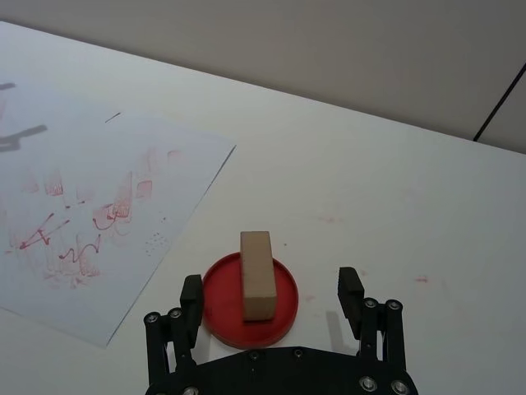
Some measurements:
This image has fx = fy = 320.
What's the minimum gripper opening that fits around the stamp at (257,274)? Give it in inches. Approx. 0.8 in.
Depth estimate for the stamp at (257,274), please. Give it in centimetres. Approx. 20.0 cm.
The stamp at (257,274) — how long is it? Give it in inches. Approx. 2.3 in.
